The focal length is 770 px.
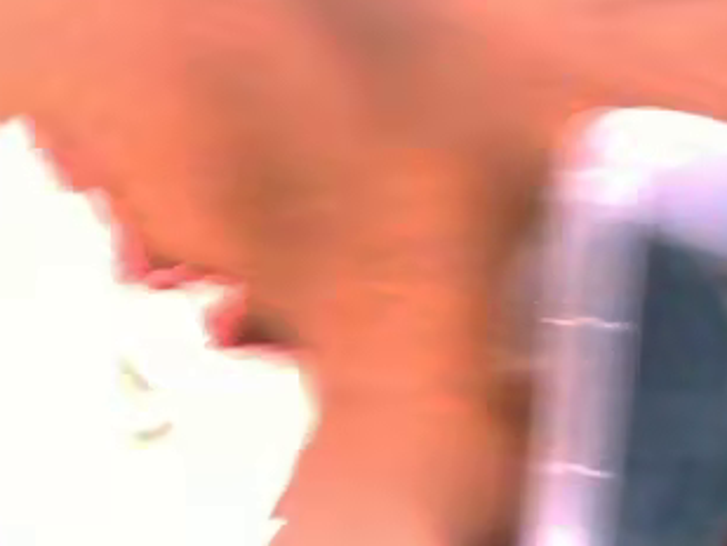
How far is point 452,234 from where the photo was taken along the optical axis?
1.371ft

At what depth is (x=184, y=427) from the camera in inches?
12.76

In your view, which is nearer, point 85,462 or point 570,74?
point 85,462

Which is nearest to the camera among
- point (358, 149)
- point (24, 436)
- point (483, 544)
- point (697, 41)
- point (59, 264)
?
point (24, 436)

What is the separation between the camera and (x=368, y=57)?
435 millimetres

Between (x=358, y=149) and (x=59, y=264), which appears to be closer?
(x=59, y=264)

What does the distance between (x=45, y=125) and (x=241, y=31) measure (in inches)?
4.64

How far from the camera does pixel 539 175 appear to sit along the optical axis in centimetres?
43.7

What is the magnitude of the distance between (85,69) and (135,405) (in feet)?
0.63

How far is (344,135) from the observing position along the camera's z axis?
42.1 centimetres

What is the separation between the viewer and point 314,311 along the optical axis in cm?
39.3

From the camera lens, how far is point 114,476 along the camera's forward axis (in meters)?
0.31

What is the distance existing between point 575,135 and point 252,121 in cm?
18.6

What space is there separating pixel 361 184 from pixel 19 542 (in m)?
0.24

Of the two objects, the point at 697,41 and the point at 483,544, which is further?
the point at 697,41

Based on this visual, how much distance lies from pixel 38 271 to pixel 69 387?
5.6 cm

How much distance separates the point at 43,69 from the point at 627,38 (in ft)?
1.12

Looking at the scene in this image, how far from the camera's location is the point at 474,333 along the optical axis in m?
0.41

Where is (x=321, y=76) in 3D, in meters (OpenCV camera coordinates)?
(-0.024, -0.110, 0.427)

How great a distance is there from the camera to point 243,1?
430 millimetres

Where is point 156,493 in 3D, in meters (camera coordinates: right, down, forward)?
(-0.087, 0.092, 0.317)

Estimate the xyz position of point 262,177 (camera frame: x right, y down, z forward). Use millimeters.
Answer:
(-54, -51, 407)

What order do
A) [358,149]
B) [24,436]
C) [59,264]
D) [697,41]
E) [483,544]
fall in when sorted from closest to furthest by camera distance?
[24,436] < [59,264] < [483,544] < [358,149] < [697,41]
